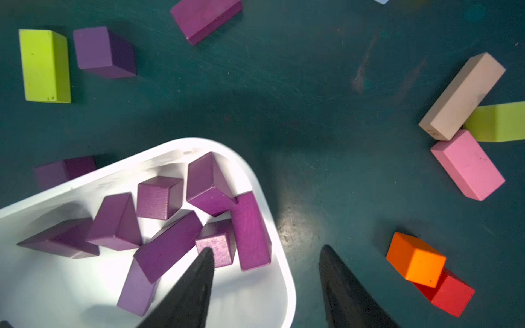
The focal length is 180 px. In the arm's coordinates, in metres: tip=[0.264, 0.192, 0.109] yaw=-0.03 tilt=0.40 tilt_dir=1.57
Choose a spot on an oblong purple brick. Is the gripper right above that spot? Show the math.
Oblong purple brick: at (252, 238)
Where the gripper would land: (263, 231)
Gap right in the image ≈ -0.010 m
Gap up in the image ≈ -0.025 m
Image right, in the arm's axes = (cos(yaw), sin(yaw)) = (cos(-0.03), sin(-0.03)) = (1.000, -0.030)
Image up, in the arm's axes = (-sin(yaw), cos(yaw)) = (0.030, 1.000)
Move = gap right * image right + gap up * image up = -0.010 * (1.000, -0.030) + (-0.025) * (0.030, 1.000) = (-0.011, -0.025) m
Goal = tip + move = (0.264, 0.192) + (-0.011, -0.025) = (0.253, 0.167) m
Distance to move = sqrt((-0.011)^2 + (-0.025)^2) = 0.027 m
Lined up (within 0.02 m)? 0.027 >= 0.02, so no
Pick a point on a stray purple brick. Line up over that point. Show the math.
Stray purple brick: at (113, 233)
Where the gripper would land: (263, 231)
Gap right in the image ≈ -0.134 m
Gap up in the image ≈ -0.019 m
Image right, in the arm's axes = (cos(yaw), sin(yaw)) = (cos(-0.03), sin(-0.03)) = (1.000, -0.030)
Image up, in the arm's axes = (-sin(yaw), cos(yaw)) = (0.030, 1.000)
Move = gap right * image right + gap up * image up = -0.134 * (1.000, -0.030) + (-0.019) * (0.030, 1.000) = (-0.135, -0.015) m
Goal = tip + move = (0.264, 0.192) + (-0.135, -0.015) = (0.129, 0.177) m
Distance to move = sqrt((-0.135)^2 + (-0.015)^2) = 0.136 m
Already lined up (within 0.02 m)? 0.136 >= 0.02, so no
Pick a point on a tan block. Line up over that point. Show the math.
Tan block: at (463, 83)
Where the gripper would land: (263, 231)
Gap right in the image ≈ 0.182 m
Gap up in the image ≈ 0.108 m
Image right, in the arm's axes = (cos(yaw), sin(yaw)) = (cos(-0.03), sin(-0.03)) = (1.000, -0.030)
Image up, in the arm's axes = (-sin(yaw), cos(yaw)) = (0.030, 1.000)
Move = gap right * image right + gap up * image up = 0.182 * (1.000, -0.030) + 0.108 * (0.030, 1.000) = (0.185, 0.103) m
Goal = tip + move = (0.264, 0.192) + (0.185, 0.103) = (0.449, 0.295) m
Distance to move = sqrt(0.185^2 + 0.103^2) = 0.212 m
Already lined up (within 0.02 m)? 0.212 >= 0.02, so no
